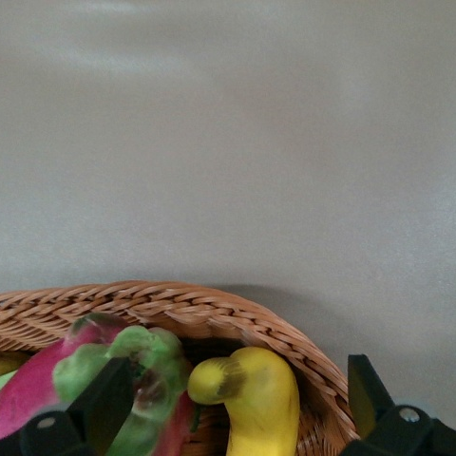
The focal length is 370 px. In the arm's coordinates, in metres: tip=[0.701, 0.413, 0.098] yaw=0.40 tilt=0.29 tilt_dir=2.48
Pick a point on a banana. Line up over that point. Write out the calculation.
Banana: pixel (253, 380)
Spot straight below the gripper: (250, 351)
Offset right in the image ≈ 0.002 m
Offset up in the image ≈ -0.013 m
Image right, in the arm's axes = (cos(yaw), sin(yaw)) = (cos(0.40), sin(0.40)) = (0.921, 0.389)
Image up, in the arm's axes = (-sin(yaw), cos(yaw)) = (-0.389, 0.921)
Move = offset right × image right + offset up × image up = 0.002 × (0.921, 0.389) + (-0.013) × (-0.389, 0.921) = (0.007, -0.011) m
Goal = tip + move = (0.701, 0.413) + (0.007, -0.011) = (0.708, 0.402) m
Length of the move = √(0.007² + (-0.011)²) = 0.013 m
Already lined up (within 0.02 m)? 0.013 < 0.02, so yes
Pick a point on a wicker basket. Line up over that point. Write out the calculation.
Wicker basket: pixel (215, 322)
Spot straight below the gripper: (250, 351)
Offset right in the image ≈ -0.021 m
Offset up in the image ≈ 0.013 m
Image right, in the arm's axes = (cos(yaw), sin(yaw)) = (cos(0.40), sin(0.40)) = (0.921, 0.389)
Image up, in the arm's axes = (-sin(yaw), cos(yaw)) = (-0.389, 0.921)
Move = offset right × image right + offset up × image up = -0.021 × (0.921, 0.389) + 0.013 × (-0.389, 0.921) = (-0.024, 0.004) m
Goal = tip + move = (0.701, 0.413) + (-0.024, 0.004) = (0.677, 0.417) m
Length of the move = √((-0.024)² + 0.004²) = 0.024 m
Already lined up (within 0.02 m)? 0.024 ≥ 0.02, so no
